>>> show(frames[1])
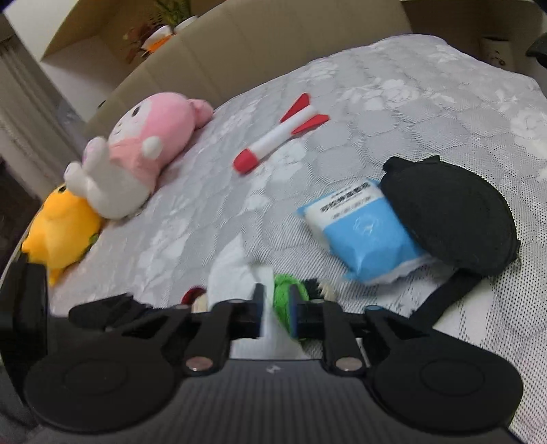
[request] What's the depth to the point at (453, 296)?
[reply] 5.1 in
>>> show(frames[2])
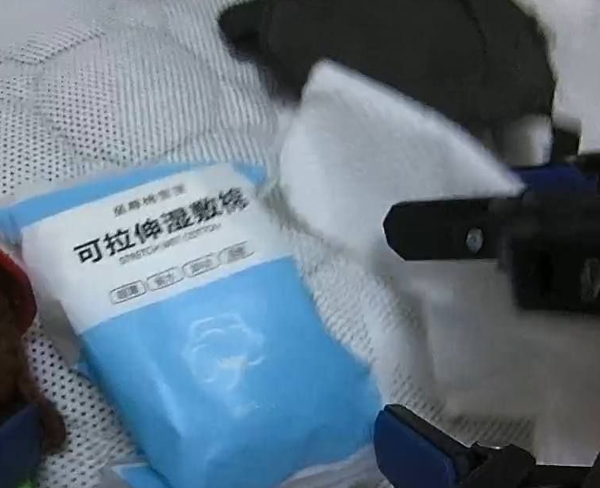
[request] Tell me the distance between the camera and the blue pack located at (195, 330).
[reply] 4.9 in
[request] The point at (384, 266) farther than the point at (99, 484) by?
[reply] 1.9 in
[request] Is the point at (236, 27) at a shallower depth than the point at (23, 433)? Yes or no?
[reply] no
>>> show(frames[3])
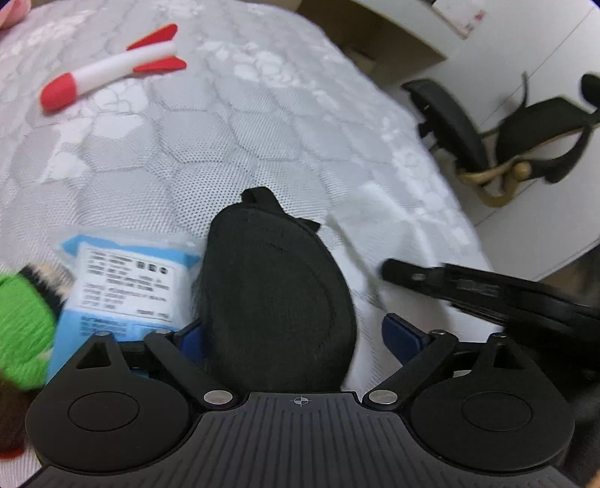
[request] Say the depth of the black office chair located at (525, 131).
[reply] 27.2 in
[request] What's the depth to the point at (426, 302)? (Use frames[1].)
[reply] 5.6 in
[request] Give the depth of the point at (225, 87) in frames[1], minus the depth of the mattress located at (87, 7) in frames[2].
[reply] 20.8 in
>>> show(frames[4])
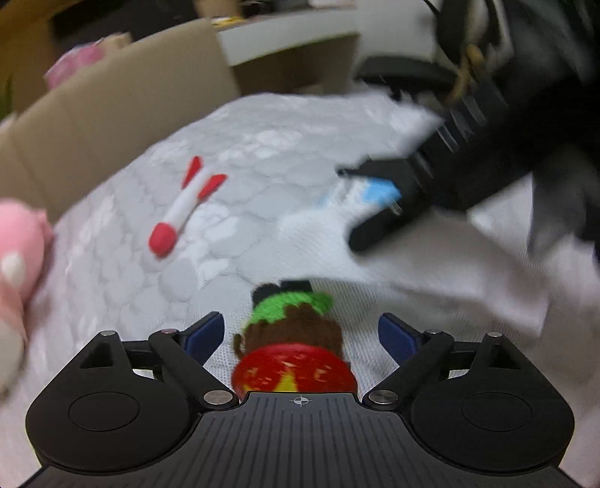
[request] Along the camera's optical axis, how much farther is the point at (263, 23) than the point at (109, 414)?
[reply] 29.7 in
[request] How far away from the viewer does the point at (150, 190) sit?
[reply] 18.4 in
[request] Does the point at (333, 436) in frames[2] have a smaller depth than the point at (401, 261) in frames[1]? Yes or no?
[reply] yes
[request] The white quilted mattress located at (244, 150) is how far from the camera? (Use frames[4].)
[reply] 18.8 in
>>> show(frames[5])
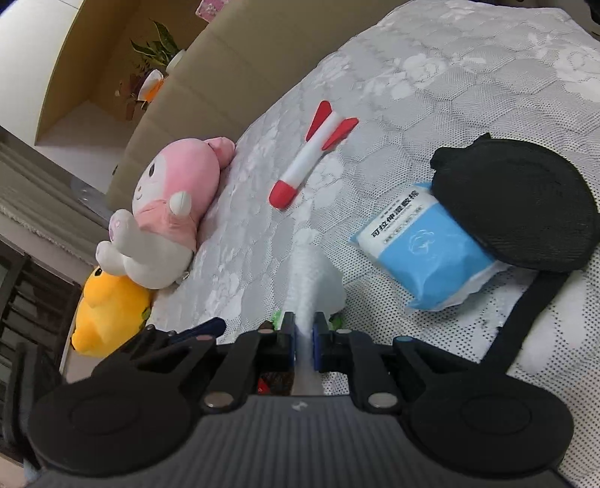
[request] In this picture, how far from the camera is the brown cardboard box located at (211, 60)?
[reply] 25.1 in
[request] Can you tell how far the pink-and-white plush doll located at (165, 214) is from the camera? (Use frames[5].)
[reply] 20.9 in
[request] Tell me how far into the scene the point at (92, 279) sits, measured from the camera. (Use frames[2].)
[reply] 5.0 in
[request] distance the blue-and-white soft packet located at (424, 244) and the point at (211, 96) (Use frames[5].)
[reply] 32.3 in
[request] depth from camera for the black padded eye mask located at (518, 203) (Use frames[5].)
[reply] 5.0 in
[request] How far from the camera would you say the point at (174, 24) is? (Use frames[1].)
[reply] 31.3 in
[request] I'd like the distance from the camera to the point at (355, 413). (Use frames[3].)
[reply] 2.2 in
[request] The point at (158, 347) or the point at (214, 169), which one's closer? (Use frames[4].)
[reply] the point at (158, 347)
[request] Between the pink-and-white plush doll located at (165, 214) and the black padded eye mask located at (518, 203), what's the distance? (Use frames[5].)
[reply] 22.9 in
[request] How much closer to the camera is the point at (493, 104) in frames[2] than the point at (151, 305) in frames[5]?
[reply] 19.2 in
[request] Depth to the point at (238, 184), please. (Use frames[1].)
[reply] 15.2 in
